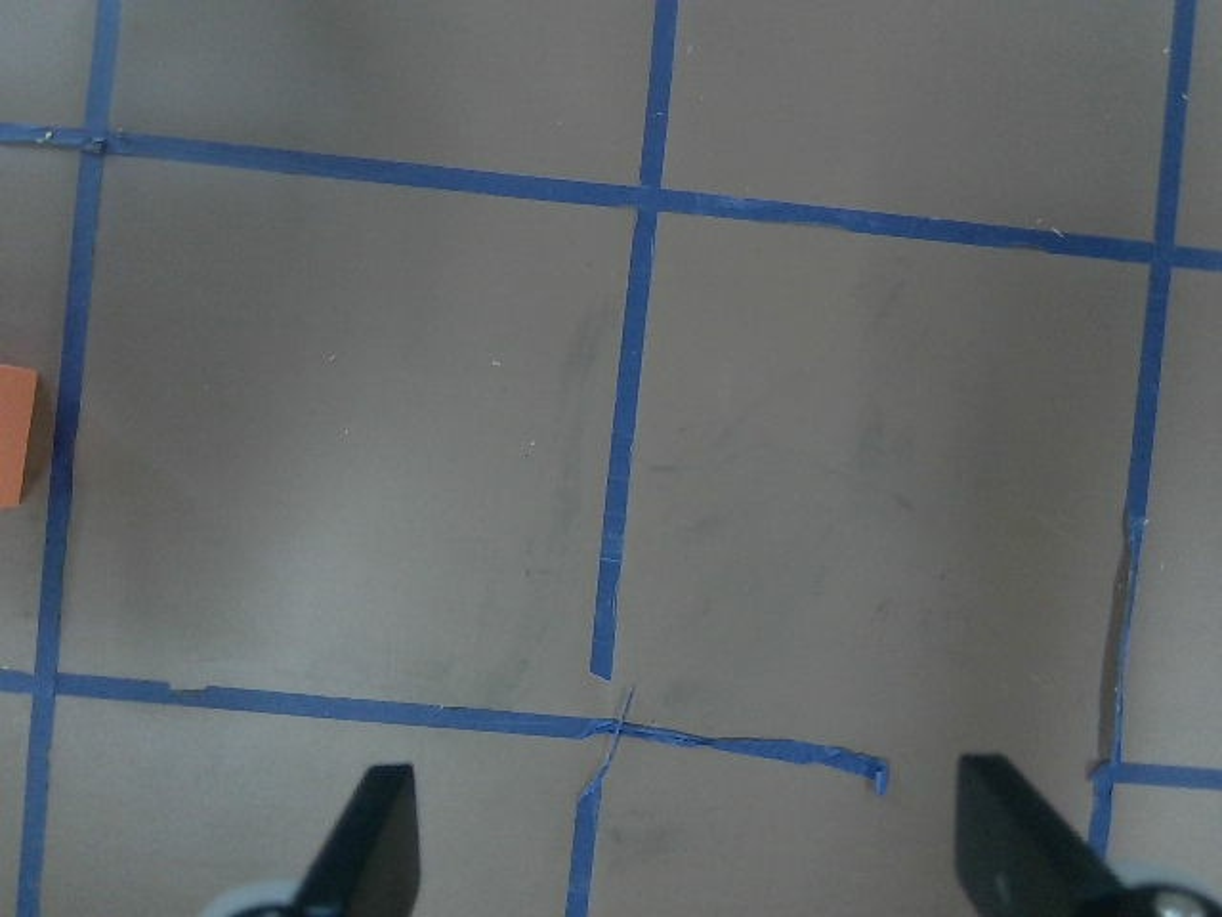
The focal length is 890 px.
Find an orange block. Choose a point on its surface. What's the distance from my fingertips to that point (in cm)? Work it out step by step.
Where the fingertips would meet: at (680, 780), depth ≈ 16.0 cm
Orange block: at (20, 383), depth ≈ 37.6 cm
Forward = object depth - fingertip depth = 37.6 - 16.0 = 21.6 cm
Right of the fingertips ≈ -26.5 cm
Down from the fingertips ≈ -9.1 cm
Straight-line distance = √(forward² + right² + down²) = √(21.6² + (-26.5)² + (-9.1)²) = 35.4 cm
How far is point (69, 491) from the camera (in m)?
0.39
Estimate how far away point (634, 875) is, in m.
0.40
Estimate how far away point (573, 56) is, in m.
0.39
